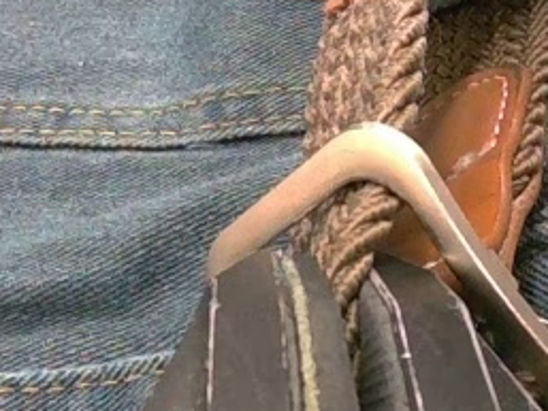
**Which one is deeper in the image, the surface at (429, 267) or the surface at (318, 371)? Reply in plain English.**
The surface at (429, 267) is further.

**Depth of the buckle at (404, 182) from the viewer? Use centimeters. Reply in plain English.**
Maybe 8.9 centimetres.

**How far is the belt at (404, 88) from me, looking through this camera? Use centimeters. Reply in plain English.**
10.0 centimetres or so.

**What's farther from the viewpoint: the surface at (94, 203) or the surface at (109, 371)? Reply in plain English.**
That would be the surface at (94, 203).

